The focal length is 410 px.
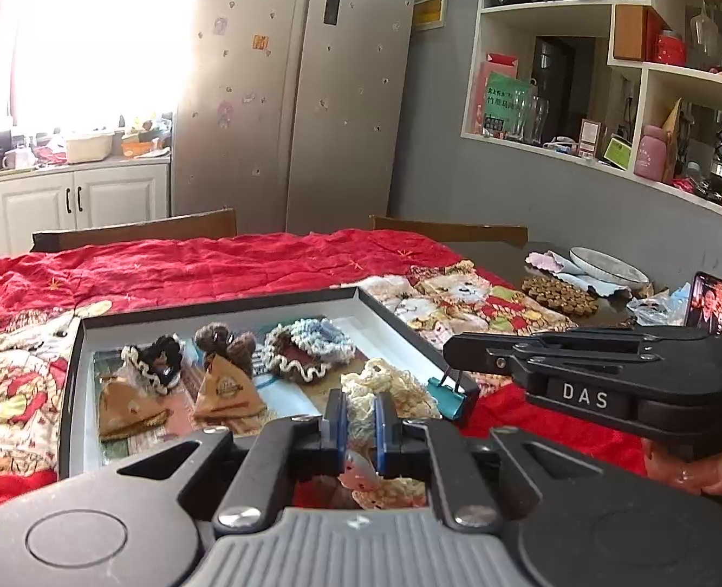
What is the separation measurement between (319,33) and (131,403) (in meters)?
1.496

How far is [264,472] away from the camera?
2.90 inches

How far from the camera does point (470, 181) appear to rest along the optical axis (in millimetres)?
1398

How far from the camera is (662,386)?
0.105 m

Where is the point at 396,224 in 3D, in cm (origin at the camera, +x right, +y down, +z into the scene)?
(8.5, -16.6, 95.2)

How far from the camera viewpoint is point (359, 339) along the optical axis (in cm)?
43.0

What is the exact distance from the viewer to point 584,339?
0.654 ft

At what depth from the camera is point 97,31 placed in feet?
4.786

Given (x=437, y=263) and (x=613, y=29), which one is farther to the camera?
(x=613, y=29)

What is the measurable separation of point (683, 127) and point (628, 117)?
1.095m

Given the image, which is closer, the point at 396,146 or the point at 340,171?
the point at 340,171

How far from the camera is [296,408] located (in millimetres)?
320

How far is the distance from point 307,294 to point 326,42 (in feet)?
4.290

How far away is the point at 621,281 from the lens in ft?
2.421

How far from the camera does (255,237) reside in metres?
0.699

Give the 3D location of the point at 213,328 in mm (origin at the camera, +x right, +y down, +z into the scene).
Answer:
(-128, 30, 334)

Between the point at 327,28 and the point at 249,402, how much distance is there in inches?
58.89

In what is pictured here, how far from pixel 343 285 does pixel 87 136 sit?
1.614 metres

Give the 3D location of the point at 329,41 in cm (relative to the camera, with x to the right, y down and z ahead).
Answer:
(-12.0, -97.1, 133.5)

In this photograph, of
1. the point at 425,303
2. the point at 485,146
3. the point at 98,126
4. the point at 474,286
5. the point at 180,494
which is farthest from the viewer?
the point at 98,126

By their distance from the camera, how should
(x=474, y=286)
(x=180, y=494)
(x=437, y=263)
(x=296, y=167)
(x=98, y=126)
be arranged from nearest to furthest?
(x=180, y=494), (x=474, y=286), (x=437, y=263), (x=296, y=167), (x=98, y=126)

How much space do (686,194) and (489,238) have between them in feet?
1.810
